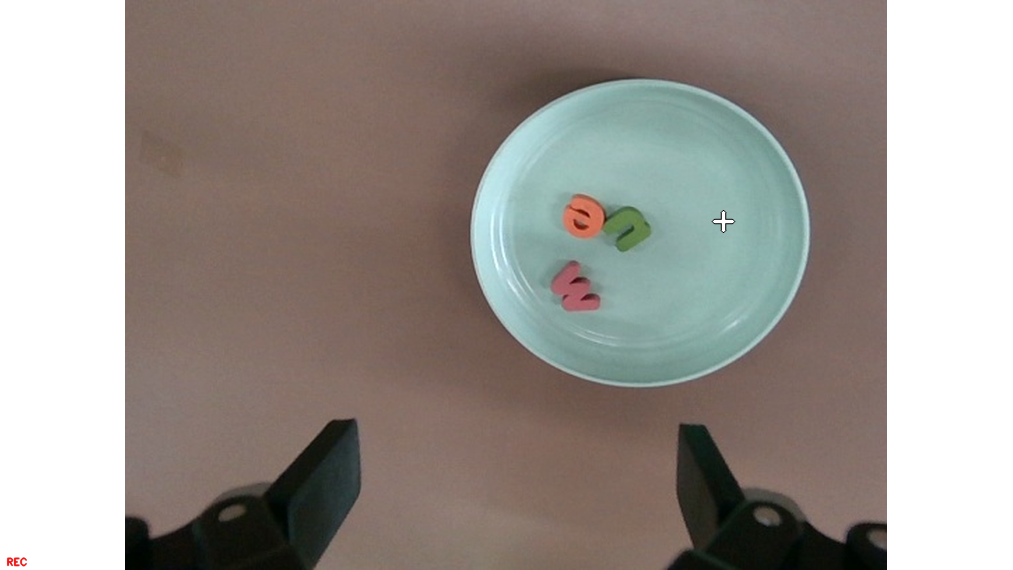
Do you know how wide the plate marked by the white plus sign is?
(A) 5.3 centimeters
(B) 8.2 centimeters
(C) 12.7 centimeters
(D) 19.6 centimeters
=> D
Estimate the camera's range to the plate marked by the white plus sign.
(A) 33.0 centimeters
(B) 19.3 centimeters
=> A
